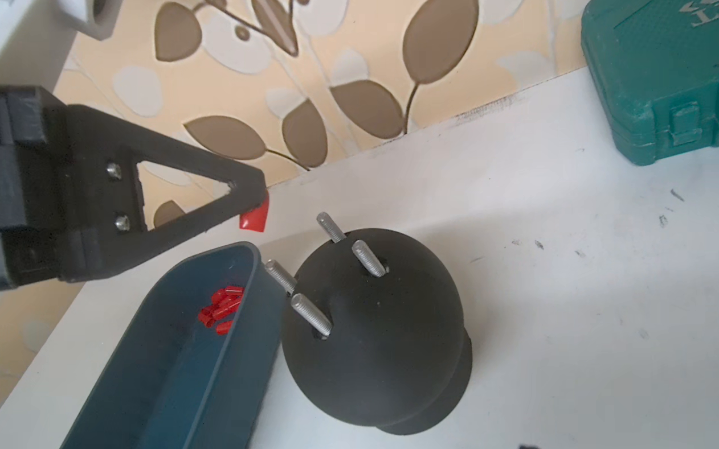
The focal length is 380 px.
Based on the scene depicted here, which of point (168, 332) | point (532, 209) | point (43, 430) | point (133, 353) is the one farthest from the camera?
point (43, 430)

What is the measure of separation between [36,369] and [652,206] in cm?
83.9

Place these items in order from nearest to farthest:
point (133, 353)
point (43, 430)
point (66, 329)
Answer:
1. point (133, 353)
2. point (43, 430)
3. point (66, 329)

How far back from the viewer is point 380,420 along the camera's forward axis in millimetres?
213

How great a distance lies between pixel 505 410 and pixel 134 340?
37.1 cm

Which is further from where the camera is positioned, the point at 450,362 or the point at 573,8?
the point at 573,8

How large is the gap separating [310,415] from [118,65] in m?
0.494

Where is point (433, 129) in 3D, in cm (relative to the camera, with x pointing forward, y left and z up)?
(48.0, -9.5, 10.8)

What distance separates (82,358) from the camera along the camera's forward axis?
57.1 centimetres

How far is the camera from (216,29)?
485mm

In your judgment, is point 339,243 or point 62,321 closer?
point 339,243

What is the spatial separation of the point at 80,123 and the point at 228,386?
0.206 m

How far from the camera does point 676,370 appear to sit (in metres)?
0.199

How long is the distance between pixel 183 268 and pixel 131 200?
0.265 metres

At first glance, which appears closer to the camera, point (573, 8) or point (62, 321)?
point (573, 8)

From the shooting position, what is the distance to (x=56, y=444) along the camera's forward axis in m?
0.471

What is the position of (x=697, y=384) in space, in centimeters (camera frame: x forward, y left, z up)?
(19.0, -18.6, -8.2)

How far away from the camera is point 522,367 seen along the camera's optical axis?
0.802ft

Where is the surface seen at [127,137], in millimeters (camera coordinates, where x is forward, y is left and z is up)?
(194, 109, 37)

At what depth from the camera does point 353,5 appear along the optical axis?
437 millimetres

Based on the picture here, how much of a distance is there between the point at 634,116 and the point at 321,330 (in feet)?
0.847

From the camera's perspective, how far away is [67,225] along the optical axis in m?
0.180

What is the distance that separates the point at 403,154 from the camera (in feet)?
1.568
